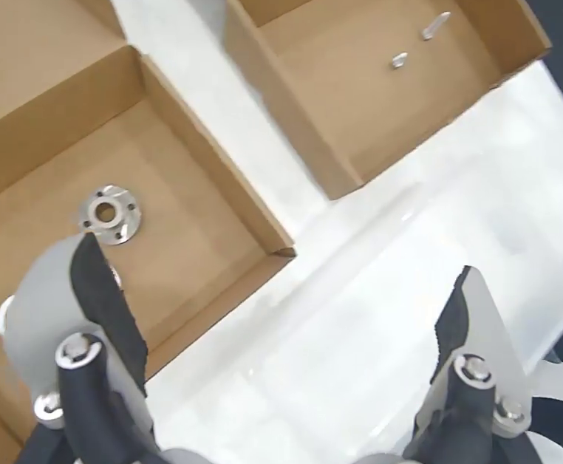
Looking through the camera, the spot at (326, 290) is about thirty-eight centimetres away.
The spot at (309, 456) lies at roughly thirty-five centimetres from the camera.
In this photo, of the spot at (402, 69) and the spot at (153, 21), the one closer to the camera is the spot at (153, 21).
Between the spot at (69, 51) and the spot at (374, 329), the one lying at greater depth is the spot at (374, 329).
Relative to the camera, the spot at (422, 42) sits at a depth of forty-five centimetres.
